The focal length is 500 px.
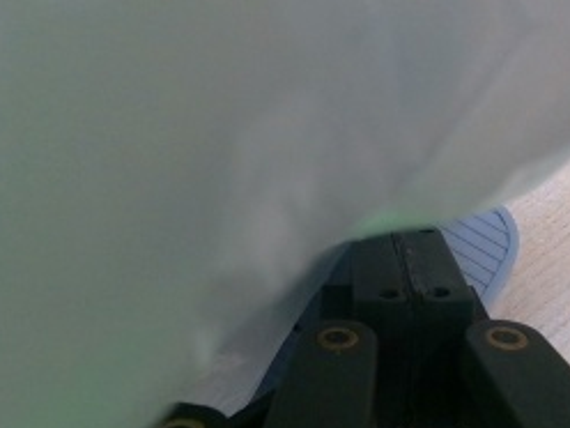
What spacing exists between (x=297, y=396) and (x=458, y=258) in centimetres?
5.4

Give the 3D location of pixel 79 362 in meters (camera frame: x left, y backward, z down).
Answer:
(0.050, -0.128, 0.037)

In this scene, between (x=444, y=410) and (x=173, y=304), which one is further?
(x=173, y=304)

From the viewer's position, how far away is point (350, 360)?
6.5 cm

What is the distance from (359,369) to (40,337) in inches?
3.69

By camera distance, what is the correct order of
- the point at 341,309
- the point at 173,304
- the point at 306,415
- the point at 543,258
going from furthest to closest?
the point at 173,304 → the point at 543,258 → the point at 341,309 → the point at 306,415

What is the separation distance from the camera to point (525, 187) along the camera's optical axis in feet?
0.37

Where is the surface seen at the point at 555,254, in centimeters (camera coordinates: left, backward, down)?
(-6.4, -11.1, 0.9)

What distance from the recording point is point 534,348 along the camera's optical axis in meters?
0.06

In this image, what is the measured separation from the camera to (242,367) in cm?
11.3

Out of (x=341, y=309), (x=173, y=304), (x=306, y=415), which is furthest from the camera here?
(x=173, y=304)

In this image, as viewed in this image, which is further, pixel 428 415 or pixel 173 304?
pixel 173 304

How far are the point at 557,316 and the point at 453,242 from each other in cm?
3.1

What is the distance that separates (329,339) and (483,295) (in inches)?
1.62

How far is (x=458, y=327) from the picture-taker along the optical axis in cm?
7.3

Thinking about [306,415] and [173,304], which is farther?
[173,304]

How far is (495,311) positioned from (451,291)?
0.097 feet

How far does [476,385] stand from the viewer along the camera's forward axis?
0.06m

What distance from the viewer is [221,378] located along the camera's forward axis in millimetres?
115

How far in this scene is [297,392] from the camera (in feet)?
0.20

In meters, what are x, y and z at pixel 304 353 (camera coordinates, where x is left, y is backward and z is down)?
(-0.003, -0.068, 0.019)

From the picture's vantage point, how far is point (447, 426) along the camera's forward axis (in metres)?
0.08
